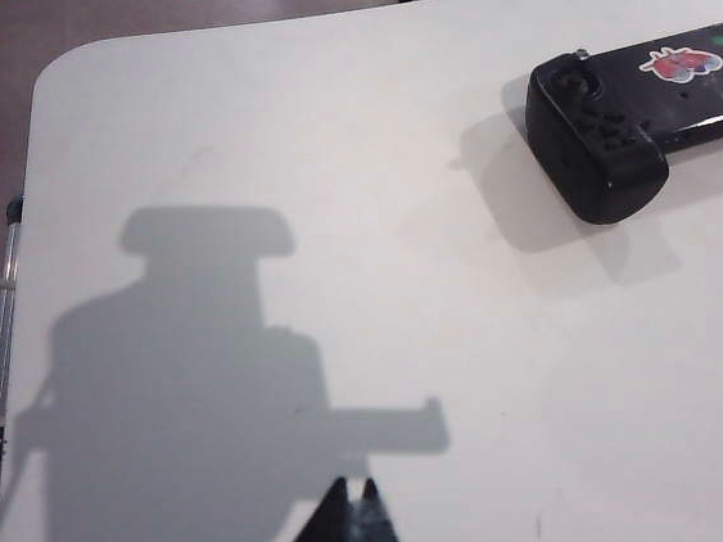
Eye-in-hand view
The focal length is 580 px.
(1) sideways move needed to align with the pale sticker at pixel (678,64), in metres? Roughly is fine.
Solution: Probably 0.17 metres to the right.
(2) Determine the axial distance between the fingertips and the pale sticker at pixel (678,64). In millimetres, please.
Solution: The pale sticker at pixel (678,64) is 311 millimetres ahead.
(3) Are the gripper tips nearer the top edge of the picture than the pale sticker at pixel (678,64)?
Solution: No.
